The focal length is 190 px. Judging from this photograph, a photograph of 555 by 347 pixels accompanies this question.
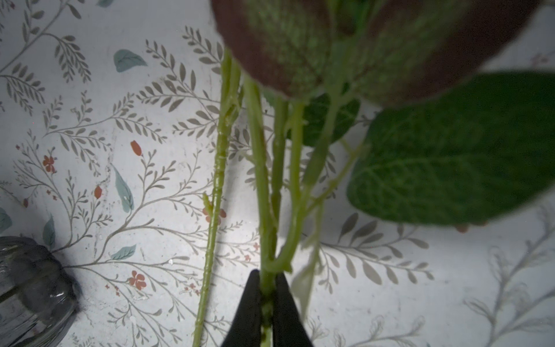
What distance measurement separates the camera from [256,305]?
0.073 m

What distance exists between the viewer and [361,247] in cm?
10.2

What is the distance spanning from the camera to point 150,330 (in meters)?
0.157

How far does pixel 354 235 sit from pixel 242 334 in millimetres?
69

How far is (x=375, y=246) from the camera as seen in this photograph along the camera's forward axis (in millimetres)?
100

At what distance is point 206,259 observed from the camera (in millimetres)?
125

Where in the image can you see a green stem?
[259, 180]

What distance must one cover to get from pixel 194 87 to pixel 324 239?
0.105 m

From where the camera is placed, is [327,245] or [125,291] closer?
[327,245]

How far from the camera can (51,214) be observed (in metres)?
0.159

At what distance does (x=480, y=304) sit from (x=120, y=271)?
0.742 ft

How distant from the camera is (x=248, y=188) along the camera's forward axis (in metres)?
0.111

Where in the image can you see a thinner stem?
[217,180]

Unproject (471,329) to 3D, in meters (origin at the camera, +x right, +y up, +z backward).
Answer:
(0.101, -0.074, -0.097)

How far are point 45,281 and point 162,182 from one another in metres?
0.133

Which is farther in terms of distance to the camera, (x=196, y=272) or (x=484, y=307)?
(x=196, y=272)

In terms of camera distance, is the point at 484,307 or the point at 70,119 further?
the point at 70,119

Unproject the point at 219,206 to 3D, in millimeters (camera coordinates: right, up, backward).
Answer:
(-30, -21, -118)

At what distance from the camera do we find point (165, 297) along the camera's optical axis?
0.476ft
